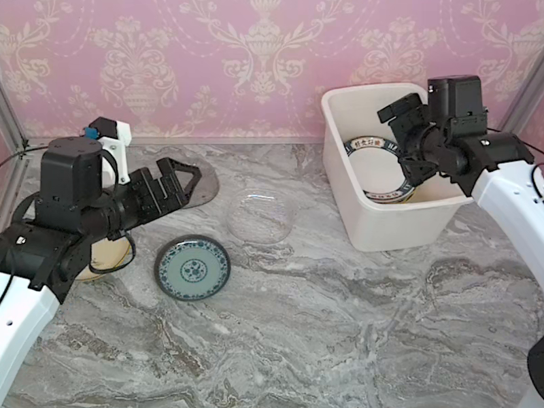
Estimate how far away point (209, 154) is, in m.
1.22
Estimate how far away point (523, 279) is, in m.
1.00
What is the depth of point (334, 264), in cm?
101.9
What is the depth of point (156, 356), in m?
0.90
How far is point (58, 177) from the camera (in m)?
0.52
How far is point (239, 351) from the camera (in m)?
0.91
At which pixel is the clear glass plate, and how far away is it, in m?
(258, 219), 1.092 m
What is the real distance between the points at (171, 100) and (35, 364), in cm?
62.6
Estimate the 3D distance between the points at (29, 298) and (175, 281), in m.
0.54
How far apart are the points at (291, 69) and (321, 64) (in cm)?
6.6
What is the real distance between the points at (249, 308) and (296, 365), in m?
0.14
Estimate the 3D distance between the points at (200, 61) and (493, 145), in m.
0.67
